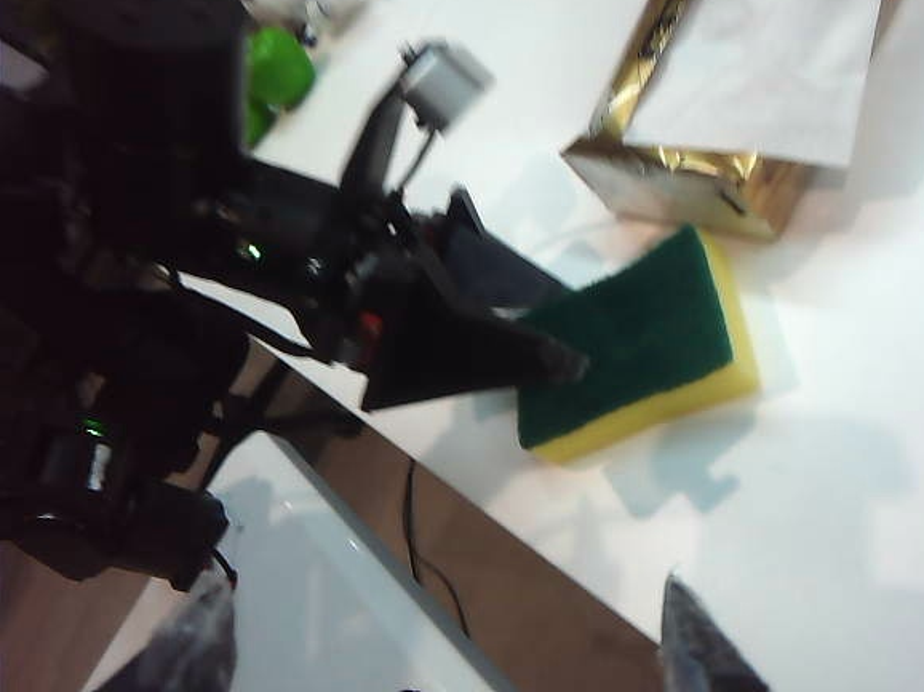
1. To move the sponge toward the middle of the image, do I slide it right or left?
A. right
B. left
B.
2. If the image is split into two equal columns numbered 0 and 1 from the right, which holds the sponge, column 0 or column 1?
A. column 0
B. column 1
A.
